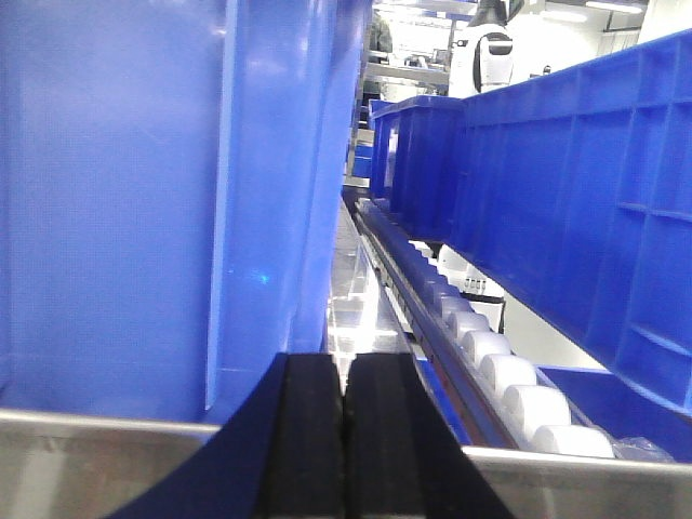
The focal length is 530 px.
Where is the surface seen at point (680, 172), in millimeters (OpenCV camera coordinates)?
(156, -28, 240)

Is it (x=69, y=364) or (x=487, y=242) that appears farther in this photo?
(x=487, y=242)

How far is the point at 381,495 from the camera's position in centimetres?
6.8

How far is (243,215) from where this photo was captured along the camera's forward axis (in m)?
0.18

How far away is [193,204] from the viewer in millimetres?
177

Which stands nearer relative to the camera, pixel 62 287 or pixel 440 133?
pixel 62 287

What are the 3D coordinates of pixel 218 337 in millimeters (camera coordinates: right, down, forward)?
(-42, 38, 199)

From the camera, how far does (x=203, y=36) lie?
160 mm

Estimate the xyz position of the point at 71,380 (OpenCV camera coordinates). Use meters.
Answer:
(-0.101, 0.057, 0.212)

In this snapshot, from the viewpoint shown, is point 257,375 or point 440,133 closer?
point 257,375

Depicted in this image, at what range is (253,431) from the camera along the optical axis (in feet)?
0.26

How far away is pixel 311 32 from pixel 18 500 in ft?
0.62

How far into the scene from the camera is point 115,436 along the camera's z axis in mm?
182

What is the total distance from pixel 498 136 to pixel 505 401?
251 mm

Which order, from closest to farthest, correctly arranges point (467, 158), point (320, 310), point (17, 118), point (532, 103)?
point (17, 118) → point (320, 310) → point (532, 103) → point (467, 158)

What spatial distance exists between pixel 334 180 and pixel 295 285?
0.146ft

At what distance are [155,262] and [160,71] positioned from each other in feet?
0.21

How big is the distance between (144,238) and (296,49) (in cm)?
8.1

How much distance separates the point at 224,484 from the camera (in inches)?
2.73

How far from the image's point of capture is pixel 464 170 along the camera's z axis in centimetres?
54.9

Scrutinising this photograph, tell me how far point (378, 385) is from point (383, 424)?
0.01m

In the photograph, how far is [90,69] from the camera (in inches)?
6.47

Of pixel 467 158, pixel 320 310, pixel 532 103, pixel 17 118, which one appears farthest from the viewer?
pixel 467 158
